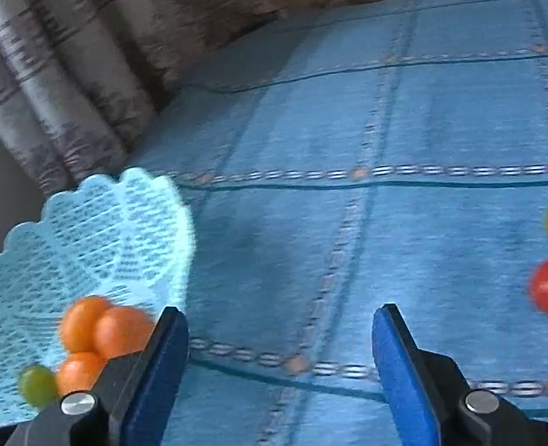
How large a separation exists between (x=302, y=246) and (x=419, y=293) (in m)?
0.078

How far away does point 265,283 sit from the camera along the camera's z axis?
0.258 metres

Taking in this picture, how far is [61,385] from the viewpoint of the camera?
8.84 inches

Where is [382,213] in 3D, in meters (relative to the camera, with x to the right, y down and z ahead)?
(0.063, -0.005, 0.255)

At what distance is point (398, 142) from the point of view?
0.284m

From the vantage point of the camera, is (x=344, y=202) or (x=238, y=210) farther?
(x=238, y=210)

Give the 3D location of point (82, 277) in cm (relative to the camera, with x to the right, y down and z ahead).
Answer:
(-14.6, 4.2, 32.0)

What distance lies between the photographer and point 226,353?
23.7 centimetres

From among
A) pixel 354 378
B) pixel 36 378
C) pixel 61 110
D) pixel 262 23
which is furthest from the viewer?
pixel 262 23

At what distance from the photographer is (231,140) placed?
1.208 feet

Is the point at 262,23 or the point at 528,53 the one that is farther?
the point at 262,23

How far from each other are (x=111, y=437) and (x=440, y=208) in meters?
0.214

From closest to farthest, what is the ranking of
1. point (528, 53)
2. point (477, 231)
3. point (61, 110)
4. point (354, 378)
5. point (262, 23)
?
point (354, 378) → point (477, 231) → point (528, 53) → point (61, 110) → point (262, 23)

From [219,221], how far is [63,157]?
6.14 inches

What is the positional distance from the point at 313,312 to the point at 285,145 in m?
0.145

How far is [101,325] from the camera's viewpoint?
0.760 ft

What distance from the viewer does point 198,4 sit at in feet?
1.813

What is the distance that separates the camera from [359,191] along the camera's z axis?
0.895 feet

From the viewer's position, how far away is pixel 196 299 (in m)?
0.272

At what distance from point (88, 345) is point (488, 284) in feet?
0.731

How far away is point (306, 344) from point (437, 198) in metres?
0.110

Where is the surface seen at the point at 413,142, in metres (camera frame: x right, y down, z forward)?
(0.090, -0.052, 0.279)

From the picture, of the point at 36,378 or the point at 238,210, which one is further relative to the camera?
the point at 238,210
